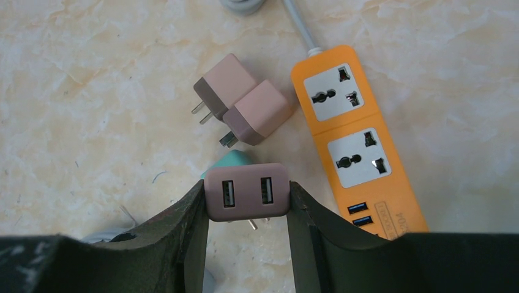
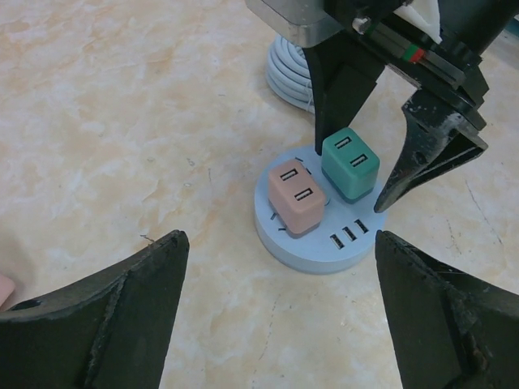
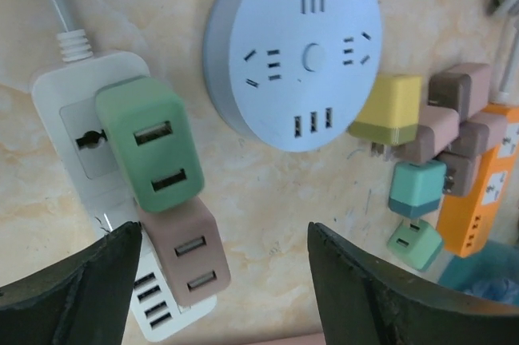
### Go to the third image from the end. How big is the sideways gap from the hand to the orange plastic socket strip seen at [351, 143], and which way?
right by 2.6 inches

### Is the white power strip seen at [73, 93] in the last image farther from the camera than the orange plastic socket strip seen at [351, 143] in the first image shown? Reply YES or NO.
NO

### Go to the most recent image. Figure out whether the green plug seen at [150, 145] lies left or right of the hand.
left

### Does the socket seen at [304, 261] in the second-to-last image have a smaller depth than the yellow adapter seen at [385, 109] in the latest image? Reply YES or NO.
NO

